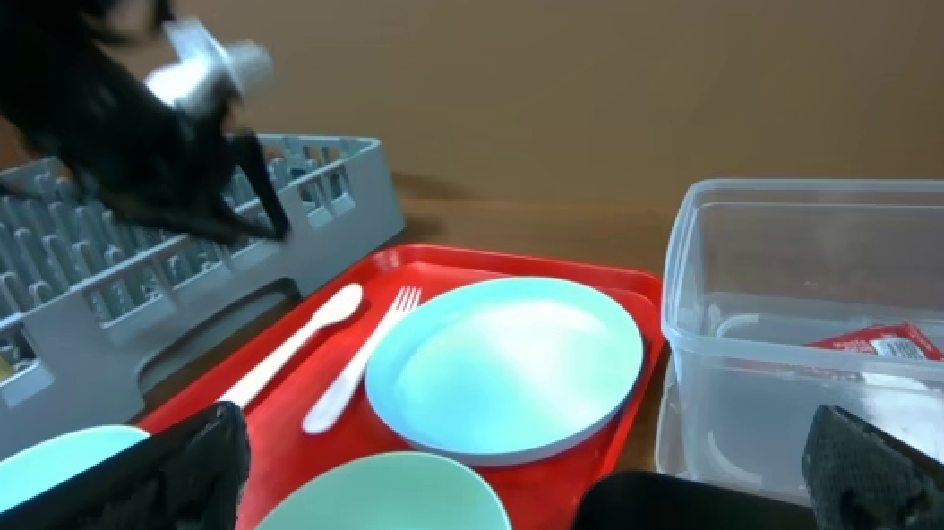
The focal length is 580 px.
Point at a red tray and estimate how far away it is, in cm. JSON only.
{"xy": [541, 487], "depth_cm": 30.7}
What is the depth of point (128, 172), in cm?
30.7
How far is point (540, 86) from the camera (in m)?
0.607
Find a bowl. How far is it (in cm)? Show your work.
Pixel: (411, 496)
Opposite edges: (289, 496), (497, 496)
Size in the image = 497 − 289 = 208 px
Physical size ≈ 9.6 cm
Depth = focal length × physical size ÷ size in the image = 580 × 9.6 ÷ 208 = 26.8 cm
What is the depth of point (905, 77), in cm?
49.1
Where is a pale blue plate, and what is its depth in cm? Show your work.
Pixel: (502, 375)
Opposite edges: (368, 371), (638, 371)
Size in the image = 638 − 368 = 270 px
Physical size ≈ 17.9 cm
Depth = focal length × physical size ÷ size in the image = 580 × 17.9 ÷ 270 = 38.5 cm
